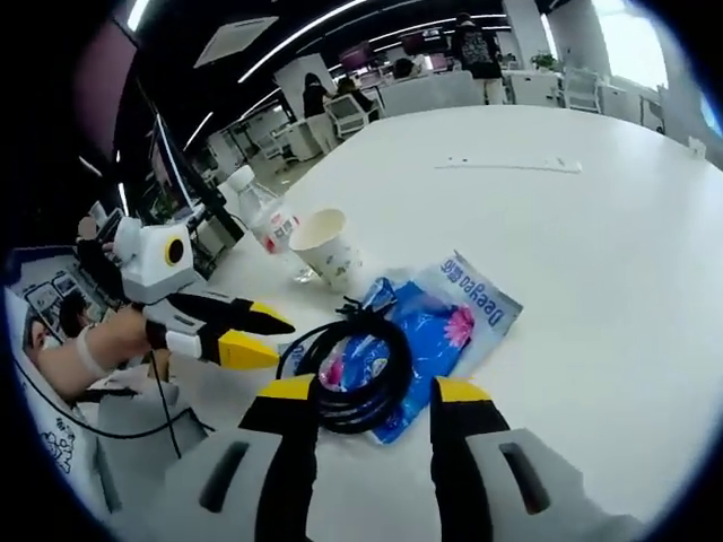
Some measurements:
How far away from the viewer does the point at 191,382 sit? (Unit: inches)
10.9 inches

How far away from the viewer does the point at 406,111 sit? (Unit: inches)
35.2 inches

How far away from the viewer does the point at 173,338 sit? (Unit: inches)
4.9 inches

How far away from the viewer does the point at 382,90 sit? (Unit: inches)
34.1 inches

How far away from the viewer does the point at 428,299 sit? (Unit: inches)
7.7 inches

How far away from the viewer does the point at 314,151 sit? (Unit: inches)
143.0 inches

